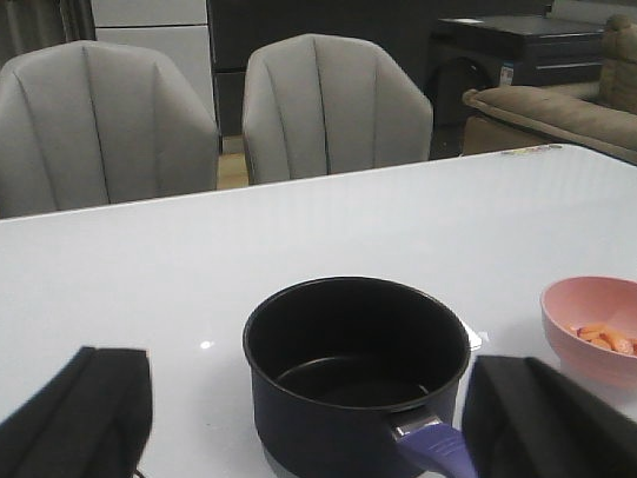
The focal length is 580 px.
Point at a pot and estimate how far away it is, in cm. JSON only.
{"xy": [359, 359], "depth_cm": 52.9}
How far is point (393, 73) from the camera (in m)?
1.418
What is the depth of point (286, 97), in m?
1.385
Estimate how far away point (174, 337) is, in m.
0.581
